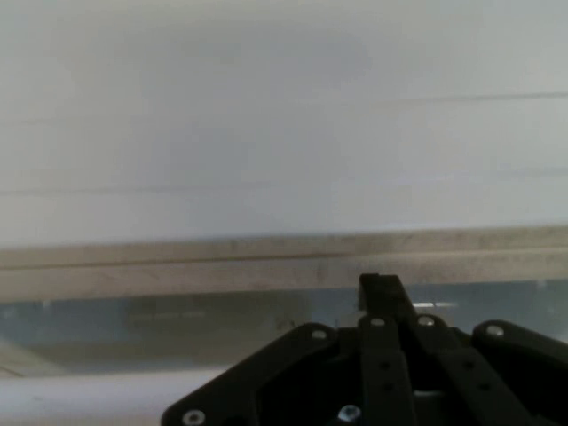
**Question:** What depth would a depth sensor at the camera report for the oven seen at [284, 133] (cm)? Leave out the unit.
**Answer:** 19.6

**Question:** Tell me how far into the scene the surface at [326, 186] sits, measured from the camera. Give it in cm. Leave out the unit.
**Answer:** 18.6

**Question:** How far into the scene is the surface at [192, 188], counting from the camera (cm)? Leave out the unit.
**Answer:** 18.7

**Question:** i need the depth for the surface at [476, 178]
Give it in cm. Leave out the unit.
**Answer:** 18.7

